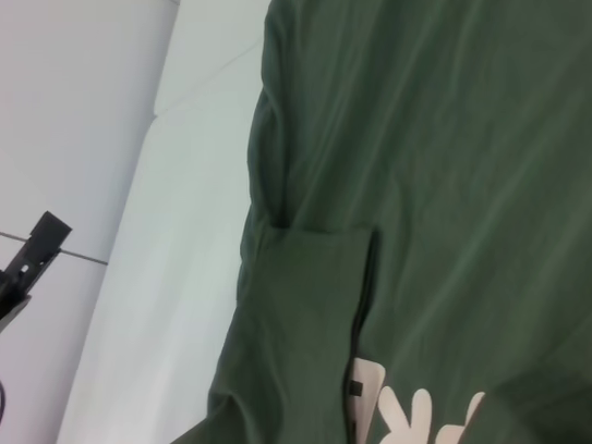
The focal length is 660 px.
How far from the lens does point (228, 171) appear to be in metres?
0.58

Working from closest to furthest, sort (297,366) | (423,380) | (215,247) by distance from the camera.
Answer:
(423,380) < (297,366) < (215,247)

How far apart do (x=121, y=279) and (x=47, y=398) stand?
0.21m

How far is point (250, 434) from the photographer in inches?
15.55

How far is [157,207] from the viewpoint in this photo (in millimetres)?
723

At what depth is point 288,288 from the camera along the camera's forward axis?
0.42 m

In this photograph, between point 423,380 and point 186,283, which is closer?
point 423,380

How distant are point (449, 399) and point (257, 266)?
0.20m

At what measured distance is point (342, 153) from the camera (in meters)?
0.42

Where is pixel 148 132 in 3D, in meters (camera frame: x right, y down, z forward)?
(-0.191, -0.117, 0.858)

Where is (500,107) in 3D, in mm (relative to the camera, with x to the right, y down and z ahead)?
(98, -55, 318)

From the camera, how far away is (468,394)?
0.925ft

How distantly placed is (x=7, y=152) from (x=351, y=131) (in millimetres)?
567

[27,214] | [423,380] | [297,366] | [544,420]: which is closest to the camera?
[544,420]

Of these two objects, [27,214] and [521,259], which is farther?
[27,214]

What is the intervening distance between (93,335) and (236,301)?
0.36 meters

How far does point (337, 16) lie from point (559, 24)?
0.709ft

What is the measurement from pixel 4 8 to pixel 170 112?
10.09 inches

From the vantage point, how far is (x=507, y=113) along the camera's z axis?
31.3 centimetres

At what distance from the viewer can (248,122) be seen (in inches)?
22.74

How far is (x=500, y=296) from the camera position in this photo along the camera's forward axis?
283 mm

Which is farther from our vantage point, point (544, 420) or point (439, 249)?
point (439, 249)

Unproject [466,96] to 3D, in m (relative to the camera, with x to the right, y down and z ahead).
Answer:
(0.088, -0.065, 0.342)
